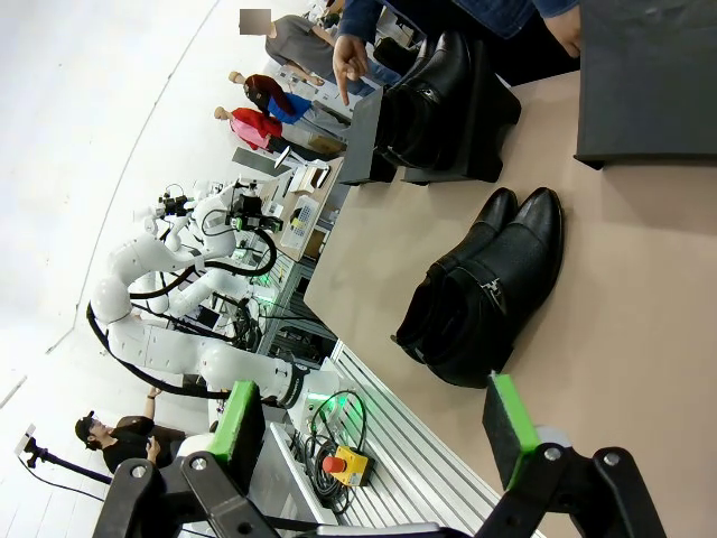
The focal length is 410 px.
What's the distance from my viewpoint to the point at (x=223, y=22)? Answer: 288.8 centimeters
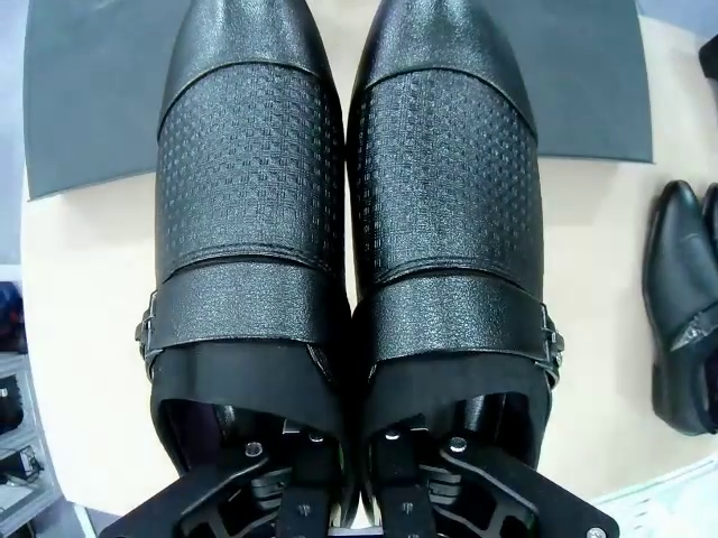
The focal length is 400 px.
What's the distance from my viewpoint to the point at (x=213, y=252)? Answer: 11.1 centimeters
